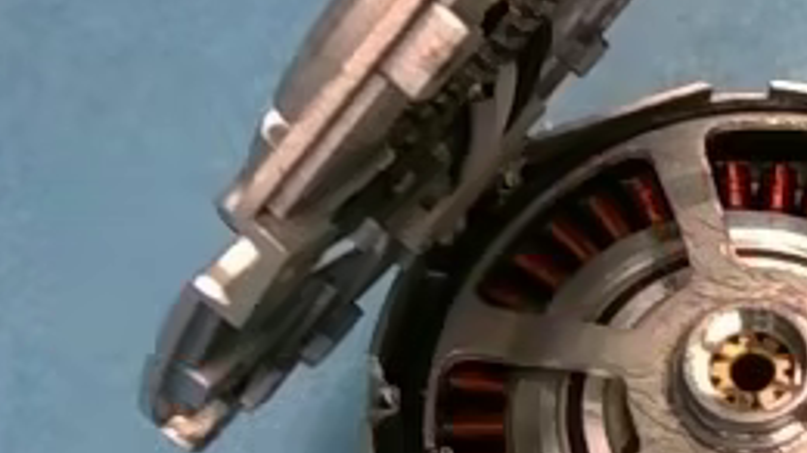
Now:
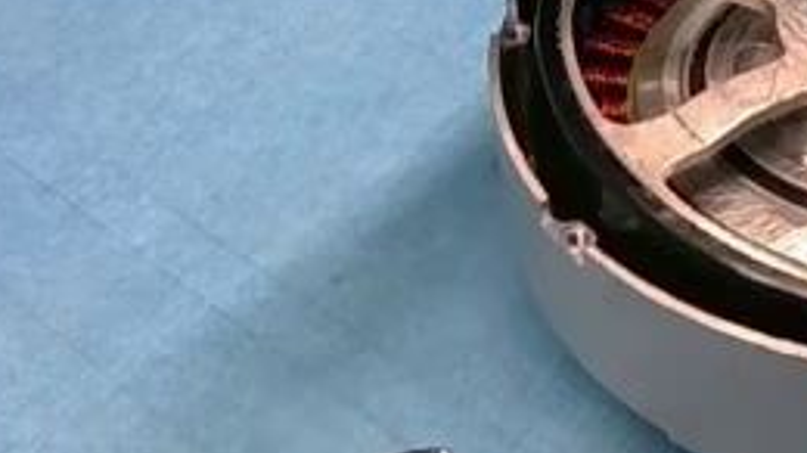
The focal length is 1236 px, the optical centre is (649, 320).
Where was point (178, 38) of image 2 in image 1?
out of view
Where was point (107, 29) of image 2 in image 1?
out of view
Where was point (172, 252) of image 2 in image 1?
out of view
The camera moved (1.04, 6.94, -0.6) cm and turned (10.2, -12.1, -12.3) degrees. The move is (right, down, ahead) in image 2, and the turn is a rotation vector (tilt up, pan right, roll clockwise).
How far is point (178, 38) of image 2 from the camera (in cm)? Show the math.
Same point in image 1: out of view, so can't triangulate
Estimated depth: about 19.2 cm
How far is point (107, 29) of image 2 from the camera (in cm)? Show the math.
Same point in image 1: out of view, so can't triangulate
Estimated depth: about 19.3 cm
